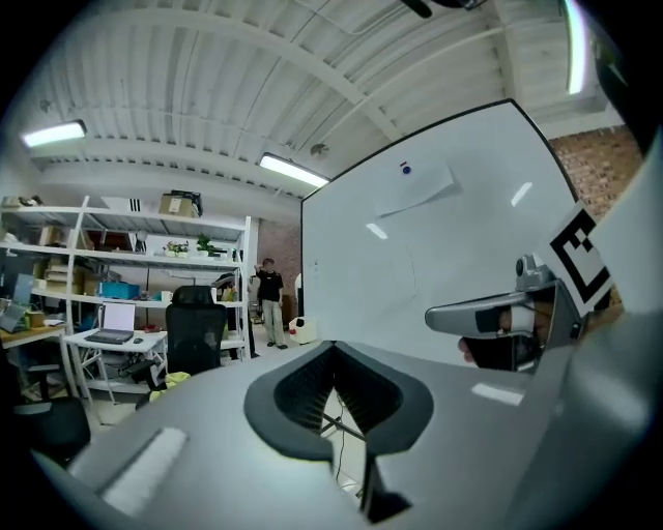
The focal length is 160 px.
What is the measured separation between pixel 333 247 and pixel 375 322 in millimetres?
381

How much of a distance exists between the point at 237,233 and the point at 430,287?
1.980 m

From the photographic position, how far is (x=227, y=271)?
183.9 centimetres

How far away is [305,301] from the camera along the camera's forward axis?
84.8 cm

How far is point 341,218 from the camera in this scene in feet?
2.328

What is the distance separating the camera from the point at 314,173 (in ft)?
5.583

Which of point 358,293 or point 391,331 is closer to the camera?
point 391,331

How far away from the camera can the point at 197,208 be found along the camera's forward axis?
1.518 m

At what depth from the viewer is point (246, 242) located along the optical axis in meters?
1.564

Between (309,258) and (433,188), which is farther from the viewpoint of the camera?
(309,258)

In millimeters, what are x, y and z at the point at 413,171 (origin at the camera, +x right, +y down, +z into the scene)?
(300, -339, 476)

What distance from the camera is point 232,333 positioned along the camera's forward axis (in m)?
1.641

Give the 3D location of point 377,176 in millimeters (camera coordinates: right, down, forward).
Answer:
(195, -368, 584)

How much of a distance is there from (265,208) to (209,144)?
129.0cm

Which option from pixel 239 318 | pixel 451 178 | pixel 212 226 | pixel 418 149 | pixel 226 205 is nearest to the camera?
pixel 451 178

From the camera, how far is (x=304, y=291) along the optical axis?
2.824 feet

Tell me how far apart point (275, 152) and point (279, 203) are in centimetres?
96.0
